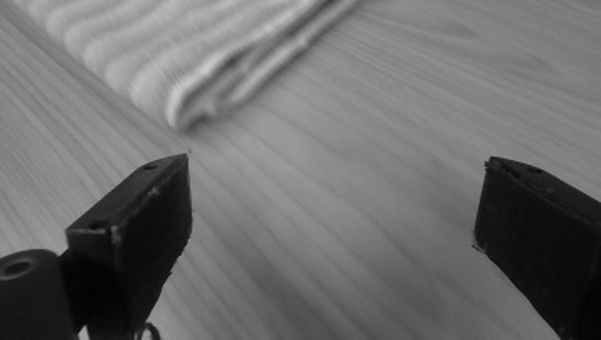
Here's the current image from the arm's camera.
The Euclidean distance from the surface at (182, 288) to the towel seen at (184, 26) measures 117 millimeters.
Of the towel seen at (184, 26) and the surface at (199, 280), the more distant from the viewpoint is the towel seen at (184, 26).
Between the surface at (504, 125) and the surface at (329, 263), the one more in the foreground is the surface at (329, 263).
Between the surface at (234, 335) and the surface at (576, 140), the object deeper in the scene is the surface at (576, 140).
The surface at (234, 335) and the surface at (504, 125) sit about 131 millimeters from each other.
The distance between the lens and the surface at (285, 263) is 127 millimeters.
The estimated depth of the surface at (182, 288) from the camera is 125 millimeters.
